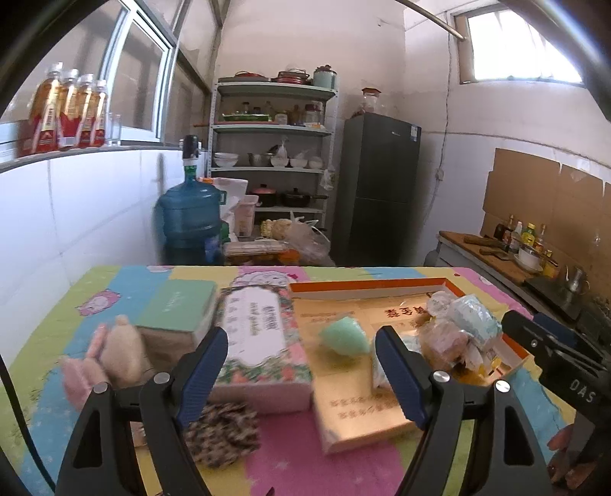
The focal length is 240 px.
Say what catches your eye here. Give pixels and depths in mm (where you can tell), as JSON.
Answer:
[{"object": "mint sponge", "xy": [344, 337], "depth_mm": 232}, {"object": "shallow orange-rimmed cardboard tray", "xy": [367, 287], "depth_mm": 353}, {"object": "beige plush toy", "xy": [115, 355], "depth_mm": 139}, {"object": "green box", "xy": [180, 309], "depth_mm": 198}, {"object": "water jug", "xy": [191, 218]}, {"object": "floral tissue box", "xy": [260, 336], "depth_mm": 191}]

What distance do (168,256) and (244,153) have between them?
1422mm

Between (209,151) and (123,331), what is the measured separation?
5.910 ft

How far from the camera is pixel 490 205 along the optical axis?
1.20m

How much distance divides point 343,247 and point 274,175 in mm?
902

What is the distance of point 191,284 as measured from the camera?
240mm

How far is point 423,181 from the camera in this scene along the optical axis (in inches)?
74.16

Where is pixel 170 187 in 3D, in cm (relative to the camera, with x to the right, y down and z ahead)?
(-61.7, -37.1, 92.3)

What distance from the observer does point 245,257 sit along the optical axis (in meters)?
0.96

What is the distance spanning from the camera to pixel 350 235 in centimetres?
192.5

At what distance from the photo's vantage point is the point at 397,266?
2.17 metres

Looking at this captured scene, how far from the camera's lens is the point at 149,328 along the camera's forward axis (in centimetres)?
17.0

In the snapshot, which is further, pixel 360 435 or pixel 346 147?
pixel 346 147

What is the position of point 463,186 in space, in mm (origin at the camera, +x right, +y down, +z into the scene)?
(1249, -625, 1445)

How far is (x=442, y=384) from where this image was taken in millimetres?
66

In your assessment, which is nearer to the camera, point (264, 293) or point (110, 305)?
point (264, 293)

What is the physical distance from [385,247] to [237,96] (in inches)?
76.79

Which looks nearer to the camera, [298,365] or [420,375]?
[420,375]
